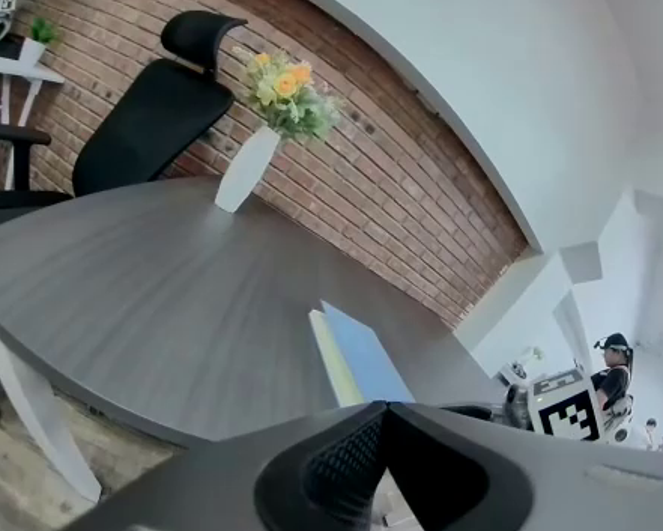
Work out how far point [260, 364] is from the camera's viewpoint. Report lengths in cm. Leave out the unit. 22
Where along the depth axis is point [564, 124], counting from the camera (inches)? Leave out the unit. 24
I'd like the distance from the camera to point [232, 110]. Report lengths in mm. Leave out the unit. 706
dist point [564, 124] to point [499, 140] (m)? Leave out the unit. 0.44
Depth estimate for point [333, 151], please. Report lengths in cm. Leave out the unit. 79
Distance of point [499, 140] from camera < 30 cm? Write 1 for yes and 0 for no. 0
